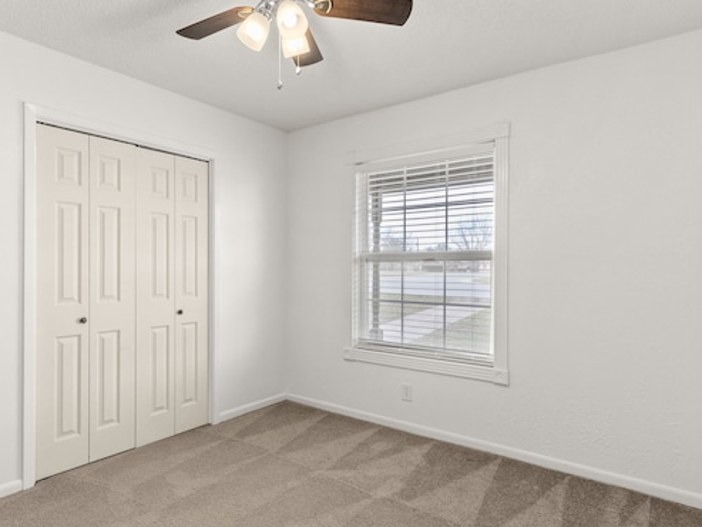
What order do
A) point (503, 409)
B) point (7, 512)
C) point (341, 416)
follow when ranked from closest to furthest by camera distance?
point (7, 512) → point (503, 409) → point (341, 416)

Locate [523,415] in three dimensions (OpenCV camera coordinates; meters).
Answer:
(1.08, 0.96, 3.01)

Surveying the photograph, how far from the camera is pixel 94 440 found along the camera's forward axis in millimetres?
2768

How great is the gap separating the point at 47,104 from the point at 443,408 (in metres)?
3.14

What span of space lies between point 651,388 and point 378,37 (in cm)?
238

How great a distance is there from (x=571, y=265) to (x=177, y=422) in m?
2.83

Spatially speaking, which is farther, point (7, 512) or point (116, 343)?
point (116, 343)

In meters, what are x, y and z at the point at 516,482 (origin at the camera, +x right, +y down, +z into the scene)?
(0.93, 1.24, 2.71)

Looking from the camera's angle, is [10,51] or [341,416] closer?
[10,51]

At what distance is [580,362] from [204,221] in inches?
107

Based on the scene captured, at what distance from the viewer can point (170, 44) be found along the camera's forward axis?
2.53 m

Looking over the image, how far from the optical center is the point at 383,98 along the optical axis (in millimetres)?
3436

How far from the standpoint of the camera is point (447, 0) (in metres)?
2.20

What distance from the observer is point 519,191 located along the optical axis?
3050mm

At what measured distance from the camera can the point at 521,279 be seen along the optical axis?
3042 mm

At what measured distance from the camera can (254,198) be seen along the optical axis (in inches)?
154

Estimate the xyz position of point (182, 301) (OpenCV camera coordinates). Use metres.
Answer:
(-1.24, 0.28, 3.33)

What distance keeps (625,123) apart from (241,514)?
9.57 ft

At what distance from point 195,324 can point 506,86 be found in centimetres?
271

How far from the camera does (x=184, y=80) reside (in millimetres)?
3013

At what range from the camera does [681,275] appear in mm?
2559

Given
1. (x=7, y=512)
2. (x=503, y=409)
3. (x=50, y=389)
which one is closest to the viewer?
(x=7, y=512)

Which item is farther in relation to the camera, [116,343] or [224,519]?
[116,343]
